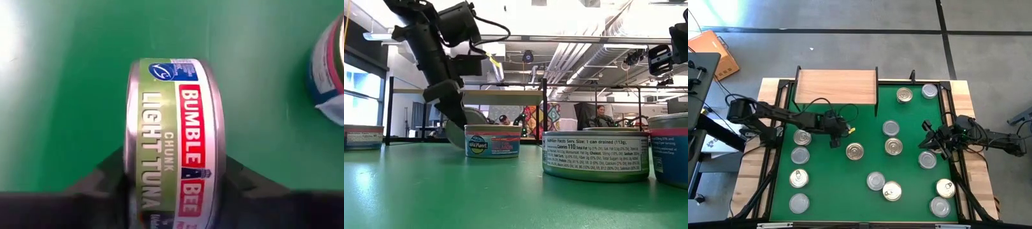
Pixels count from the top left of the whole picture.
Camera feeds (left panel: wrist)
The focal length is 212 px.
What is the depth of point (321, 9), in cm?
14.0
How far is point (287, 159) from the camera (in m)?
0.135
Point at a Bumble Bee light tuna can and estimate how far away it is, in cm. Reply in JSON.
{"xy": [174, 135], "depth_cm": 7.2}
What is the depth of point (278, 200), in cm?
4.5
